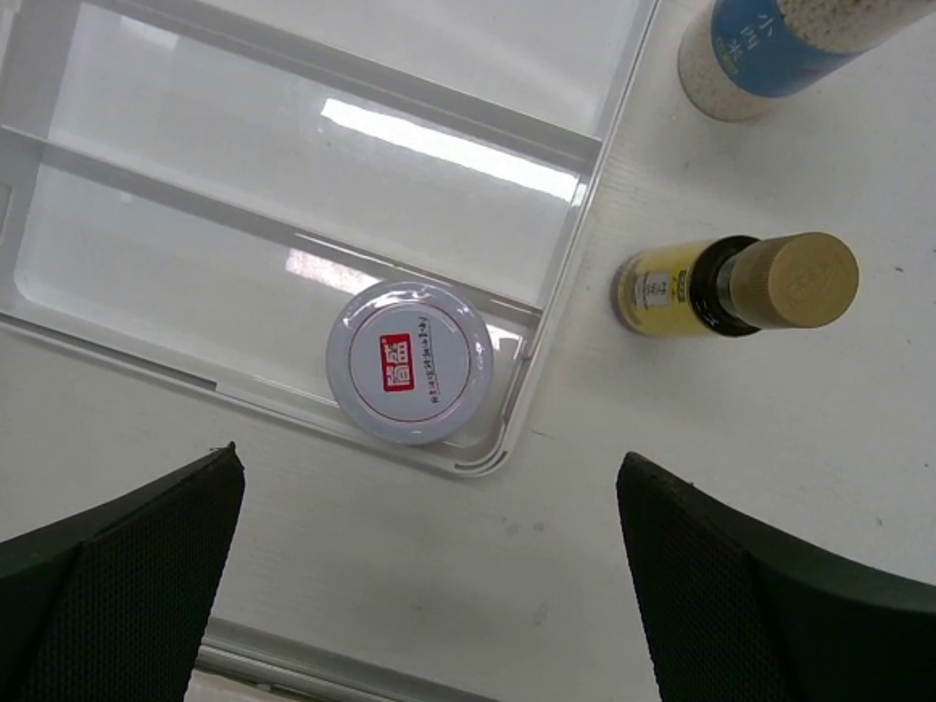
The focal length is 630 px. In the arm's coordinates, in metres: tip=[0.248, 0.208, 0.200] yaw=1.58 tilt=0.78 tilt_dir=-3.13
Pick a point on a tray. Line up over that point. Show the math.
Tray: at (198, 173)
Spot straight below the gripper: (438, 416)
Error right in the picture ≈ -0.124 m
Error up in the picture ≈ 0.108 m
Picture right, in the arm's axes = (cos(yaw), sin(yaw)) = (cos(1.58), sin(1.58)) = (-0.009, 1.000)
Picture up, in the arm's axes = (-sin(yaw), cos(yaw)) = (-1.000, -0.009)
Move = error right · picture right + error up · picture up = -0.124 · (-0.009, 1.000) + 0.108 · (-1.000, -0.009) = (-0.107, -0.125) m
New position = tip + move = (0.248, 0.208) + (-0.107, -0.125) = (0.141, 0.083) m
Distance to move = √((-0.107)² + (-0.125)²) = 0.165 m
Lined up to begin with (within 0.02 m)? 0.165 ≥ 0.02, so no
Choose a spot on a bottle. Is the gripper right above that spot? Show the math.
Bottle: at (735, 285)
Spot straight below the gripper: (438, 416)
Error right in the picture ≈ 0.094 m
Error up in the picture ≈ 0.047 m
Picture right, in the arm's axes = (cos(yaw), sin(yaw)) = (cos(1.58), sin(1.58)) = (-0.009, 1.000)
Picture up, in the arm's axes = (-sin(yaw), cos(yaw)) = (-1.000, -0.009)
Move = error right · picture right + error up · picture up = 0.094 · (-0.009, 1.000) + 0.047 · (-1.000, -0.009) = (-0.048, 0.094) m
New position = tip + move = (0.248, 0.208) + (-0.048, 0.094) = (0.200, 0.302) m
Distance to move = √((-0.048)² + 0.094²) = 0.106 m
Lined up (within 0.02 m)? 0.106 ≥ 0.02, so no
